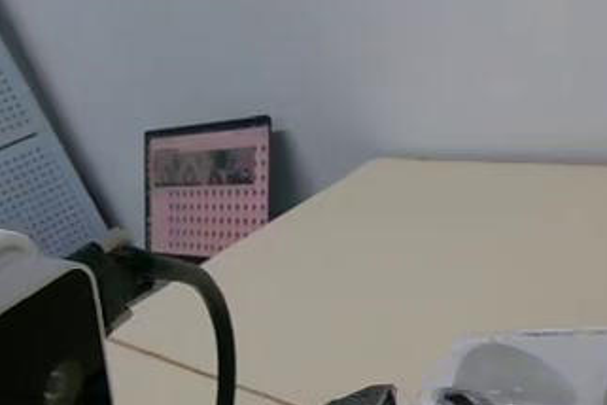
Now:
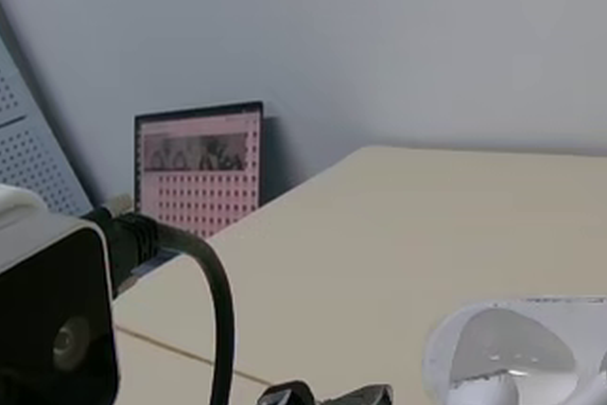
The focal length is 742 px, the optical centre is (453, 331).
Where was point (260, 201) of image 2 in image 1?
[269, 215]
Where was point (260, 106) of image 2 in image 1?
[267, 121]
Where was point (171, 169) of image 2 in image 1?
[180, 184]
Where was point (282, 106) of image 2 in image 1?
[289, 120]
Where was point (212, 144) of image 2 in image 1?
[221, 159]
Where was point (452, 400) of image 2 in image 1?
moved
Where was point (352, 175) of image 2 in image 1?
[360, 188]
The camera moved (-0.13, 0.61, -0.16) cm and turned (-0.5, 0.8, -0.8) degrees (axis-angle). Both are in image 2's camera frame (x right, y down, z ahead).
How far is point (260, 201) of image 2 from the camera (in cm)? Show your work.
Match in image 1: (269, 215)
Lens distortion: small
Corrected for the turn = (269, 215) rotated by (0.5, -0.8, 0.8) degrees = (259, 205)
Disparity in y = 205 - 201 = 4 px, too small to triangulate
Estimated depth ≈ 96.4 cm
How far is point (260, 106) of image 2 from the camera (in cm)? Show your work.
Match in image 1: (267, 121)
Lens distortion: small
Corrected for the turn = (267, 121) rotated by (0.5, -0.8, 0.8) degrees = (258, 111)
Disparity in y = 111 - 106 = 5 px, too small to triangulate
Estimated depth ≈ 95.3 cm
